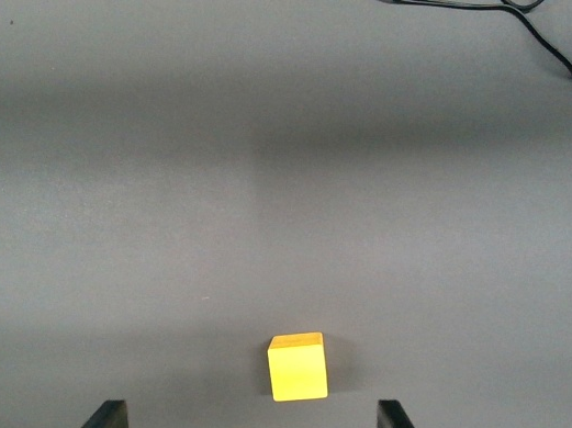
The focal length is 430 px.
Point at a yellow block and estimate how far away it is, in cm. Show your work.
Location: (296, 356)
Endpoints: (270, 369), (325, 364)
Size in pixels = √((325 − 270)² + (369 − 364)²) = 55 px
True size ≈ 5.0 cm
Depth = focal length × true size ÷ size in pixels = 430 × 5.0 ÷ 55 = 39.1 cm
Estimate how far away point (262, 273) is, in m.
0.43
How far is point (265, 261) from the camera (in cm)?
43.2
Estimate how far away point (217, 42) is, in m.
0.42
